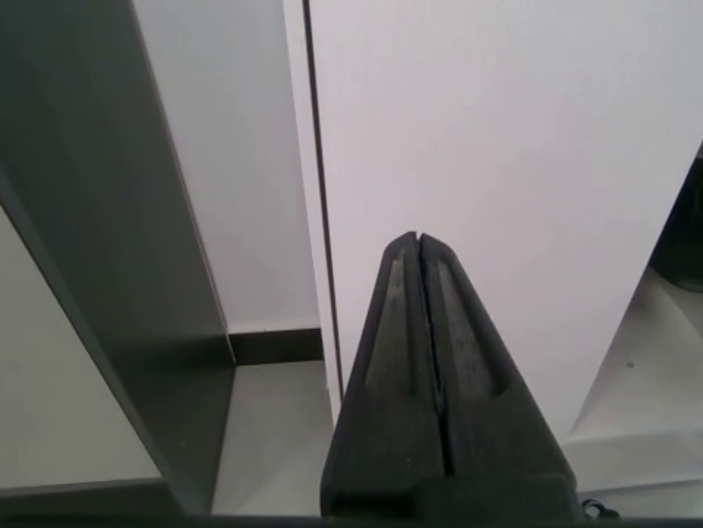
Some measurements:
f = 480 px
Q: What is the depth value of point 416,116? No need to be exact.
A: 9 in
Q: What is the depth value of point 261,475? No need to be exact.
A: 22 in
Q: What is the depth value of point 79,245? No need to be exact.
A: 13 in
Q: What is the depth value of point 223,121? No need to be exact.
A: 19 in
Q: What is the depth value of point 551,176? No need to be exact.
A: 10 in
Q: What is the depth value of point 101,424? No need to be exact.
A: 15 in
